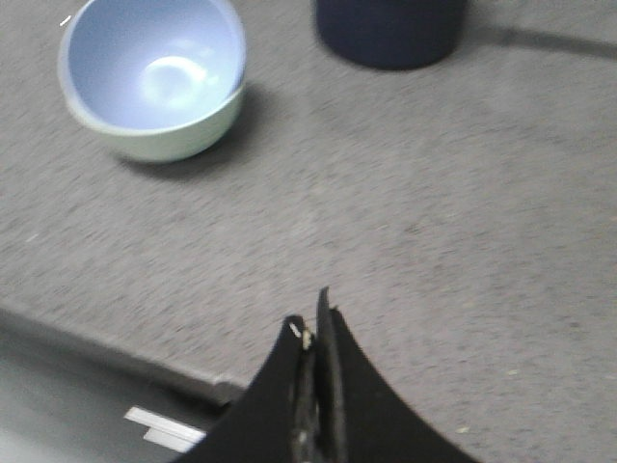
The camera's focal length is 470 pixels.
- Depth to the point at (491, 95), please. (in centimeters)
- Around 44.8 cm.
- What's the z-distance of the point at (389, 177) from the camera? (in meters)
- Depth: 0.383 m.
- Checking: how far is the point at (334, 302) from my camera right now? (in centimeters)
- Looks like 31.3 cm.
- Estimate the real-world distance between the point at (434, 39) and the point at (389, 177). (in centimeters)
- Best guess: 16.5 cm.
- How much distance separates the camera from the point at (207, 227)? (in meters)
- I'd estimate 0.351 m.
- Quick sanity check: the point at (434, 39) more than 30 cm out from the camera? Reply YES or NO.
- YES
